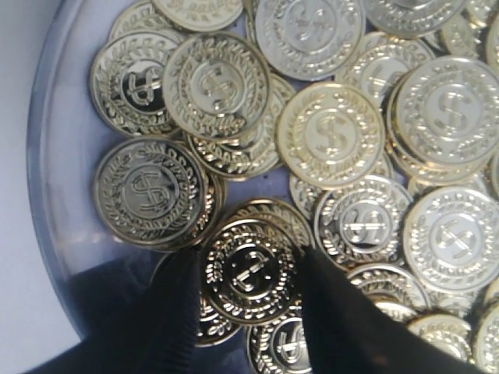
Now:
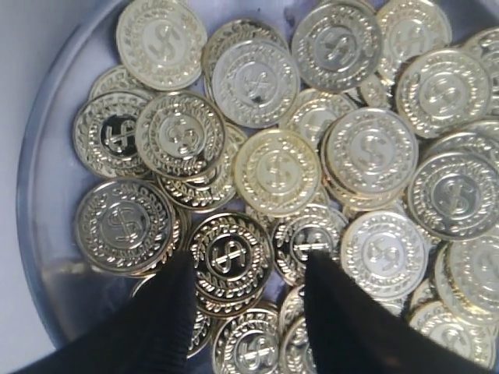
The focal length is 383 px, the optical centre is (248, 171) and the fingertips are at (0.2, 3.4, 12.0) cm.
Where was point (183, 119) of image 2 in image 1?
[219, 67]
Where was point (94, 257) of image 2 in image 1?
[115, 227]
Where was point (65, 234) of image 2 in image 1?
[82, 199]
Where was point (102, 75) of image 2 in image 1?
[125, 11]
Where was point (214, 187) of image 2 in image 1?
[254, 151]
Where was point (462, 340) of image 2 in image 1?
out of view
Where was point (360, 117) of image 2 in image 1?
[440, 68]
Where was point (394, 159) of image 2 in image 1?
[481, 122]
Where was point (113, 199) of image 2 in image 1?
[137, 161]
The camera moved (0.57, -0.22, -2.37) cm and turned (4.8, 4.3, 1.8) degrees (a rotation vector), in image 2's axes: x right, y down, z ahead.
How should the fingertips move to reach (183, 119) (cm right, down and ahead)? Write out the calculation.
Match in image 1: (219, 67)
Lens distortion: small
Without the rotation = (219, 67) rotated by (-4.8, -4.3, -1.8) degrees = (188, 101)
Shift in y = 101 − 119 = -18 px
Pixels from centre = 101 − 171 = -70 px
Depth = (focal length × move down − pixels from centre × move ahead) / shift = (383 × (-0.22) − (-70) × (-2.37)) / (-18) = (-84.26 − 165.9) / (-18) = -250.16 / (-18) = 13.9 cm
Right of the camera = (x − centre x) × depth / focal length = (183 − 248) × 13.9 / 383 = -2.4 cm
Down from the camera = (y − centre y) × depth / focal length = (119 − 171) × 13.9 / 383 = -1.9 cm
From the fingertips = (right, down, depth) − fingertips = (-2.4, -1.9, 13.9) − (0.2, 3.4, 12.0) = (-2.6, -5.3, 1.9) cm
Between the fingers? no
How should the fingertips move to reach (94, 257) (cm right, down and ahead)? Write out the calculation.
Match in image 1: (115, 227)
Lens distortion: small
Without the rotation = (115, 227) rotated by (-4.8, -4.3, -1.8) degrees = (82, 267)
Shift in x = 82 − 94 = -12 px
Pixels from centre = 82 − 248 = -166 px
Depth = (focal length × move right − pixels from centre × move ahead) / shift = (383 × 0.57 − (-166) × (-2.37)) / (-12) = (218.31 − 393.42) / (-12) = -175.11 / (-12) = 14.6 cm
Right of the camera = (x − centre x) × depth / focal length = (94 − 248) × 14.6 / 383 = -5.9 cm
Down from the camera = (y − centre y) × depth / focal length = (257 − 171) × 14.6 / 383 = 3.3 cm
From the fingertips = (right, down, depth) − fingertips = (-5.9, 3.3, 14.6) − (0.2, 3.4, 12.0) = (-6.1, -0.1, 2.6) cm
Between the fingers? no
